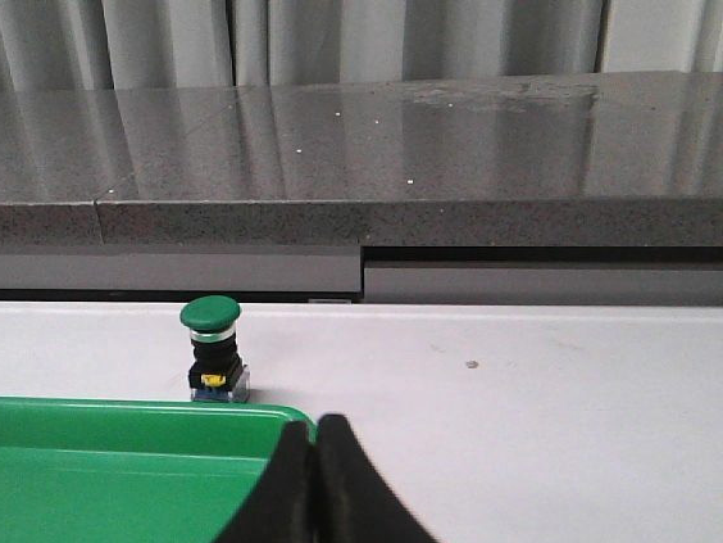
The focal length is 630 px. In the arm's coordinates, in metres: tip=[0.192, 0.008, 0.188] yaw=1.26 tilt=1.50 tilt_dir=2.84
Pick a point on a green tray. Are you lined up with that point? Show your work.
Green tray: at (46, 506)
Where the gripper would land if lowered vertically: below the image
Gap right in the image ≈ -0.160 m
Gap up in the image ≈ 0.181 m
Image right, in the arm's axes = (cos(yaw), sin(yaw)) = (cos(1.26), sin(1.26)) = (0.306, 0.952)
Image up, in the arm's axes = (-sin(yaw), cos(yaw)) = (-0.952, 0.306)
Move = gap right × image right + gap up × image up = -0.160 × (0.306, 0.952) + 0.181 × (-0.952, 0.306) = (-0.221, -0.097) m
New position = tip + move = (0.192, 0.008) + (-0.221, -0.097) = (-0.029, -0.089) m
Distance to move = √((-0.221)² + (-0.097)²) = 0.241 m
Lined up (within 0.02 m)? 0.241 ≥ 0.02, so no
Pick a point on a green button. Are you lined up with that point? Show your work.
Green button: at (212, 313)
Where the gripper would land if lowered vertically: below the image
Gap right in the image ≈ -0.071 m
Gap up in the image ≈ 0.261 m
Image right, in the arm's axes = (cos(yaw), sin(yaw)) = (cos(1.26), sin(1.26)) = (0.306, 0.952)
Image up, in the arm's axes = (-sin(yaw), cos(yaw)) = (-0.952, 0.306)
Move = gap right × image right + gap up × image up = -0.071 × (0.306, 0.952) + 0.261 × (-0.952, 0.306) = (-0.270, 0.012) m
New position = tip + move = (0.192, 0.008) + (-0.270, 0.012) = (-0.078, 0.020) m
Distance to move = √((-0.270)² + 0.012²) = 0.270 m
Lined up (within 0.02 m)? 0.270 ≥ 0.02, so no
